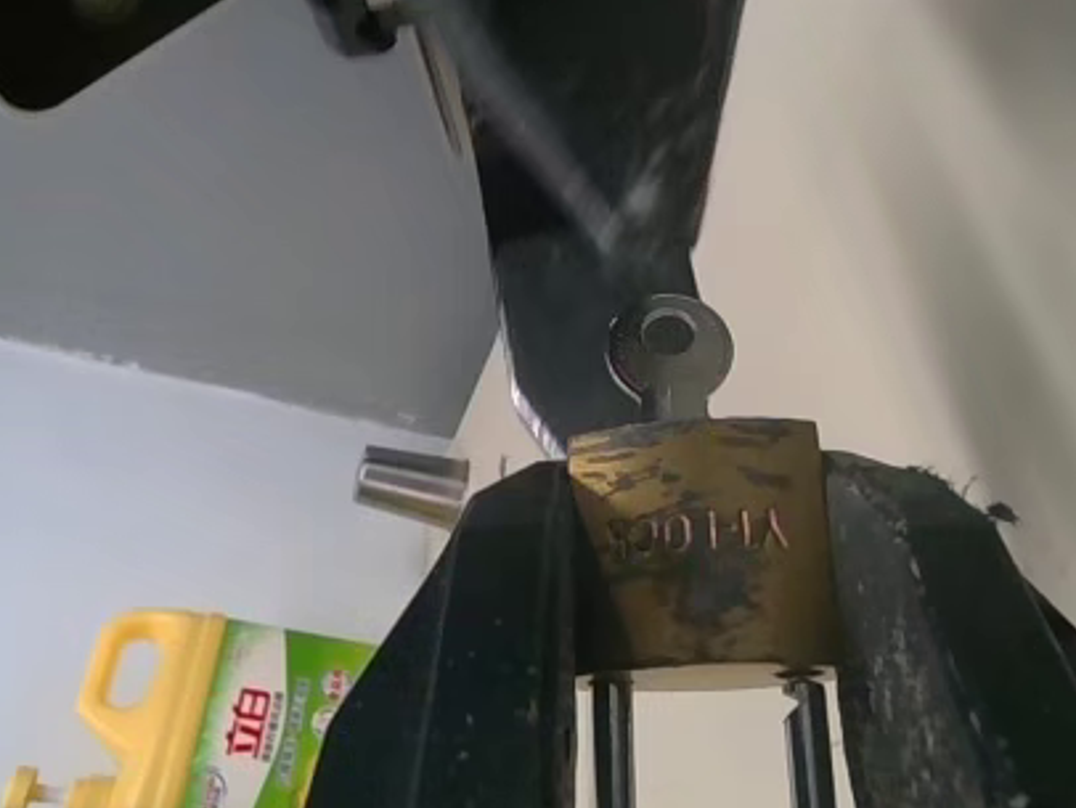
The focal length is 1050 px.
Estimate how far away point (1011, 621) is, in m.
0.07
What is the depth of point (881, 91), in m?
0.27
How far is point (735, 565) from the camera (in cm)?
8.9
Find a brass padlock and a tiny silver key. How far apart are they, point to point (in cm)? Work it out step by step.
Brass padlock: pixel (700, 512), depth ≈ 9.0 cm
Tiny silver key: pixel (671, 343), depth ≈ 10.6 cm
Gap in the image plane ≈ 1.6 cm
Depth gap = 10.6 − 9.0 = 1.6 cm
Straight-line distance = √(gap in the image plane² + depth gap²) = √(1.6² + 1.6²) = 2.3 cm
